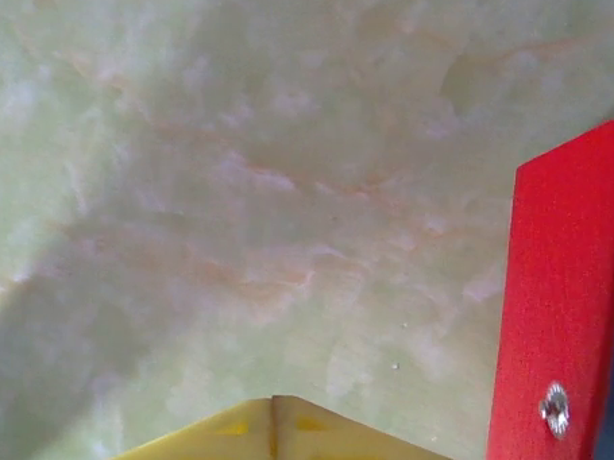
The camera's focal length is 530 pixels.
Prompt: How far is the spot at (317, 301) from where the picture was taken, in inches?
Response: 7.5 inches

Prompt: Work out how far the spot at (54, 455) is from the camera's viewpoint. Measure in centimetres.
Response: 24.3 centimetres

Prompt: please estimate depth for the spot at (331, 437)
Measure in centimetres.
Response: 7.5 centimetres

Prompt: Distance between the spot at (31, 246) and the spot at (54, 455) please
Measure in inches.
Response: 4.1 inches

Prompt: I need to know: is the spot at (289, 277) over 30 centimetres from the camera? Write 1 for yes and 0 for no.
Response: 0

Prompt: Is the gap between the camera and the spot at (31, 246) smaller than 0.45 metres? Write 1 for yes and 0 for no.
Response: 1

